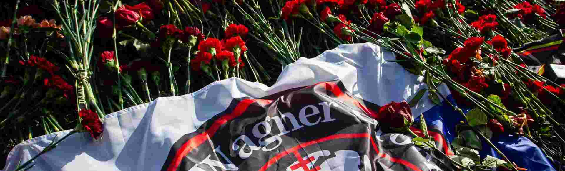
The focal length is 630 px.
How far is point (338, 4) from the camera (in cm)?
146.6
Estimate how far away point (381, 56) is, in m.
1.24
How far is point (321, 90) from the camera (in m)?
1.16
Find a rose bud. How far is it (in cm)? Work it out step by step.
Pixel: (395, 115)
Endpoints: (377, 116), (411, 114)
Size in pixels = sqrt((411 - 377)^2 + (116 - 114)^2) = 34 px
Real size: about 6.0 cm
Depth = focal length * real size / size in pixels = 630 * 6.0 / 34 = 111.2 cm
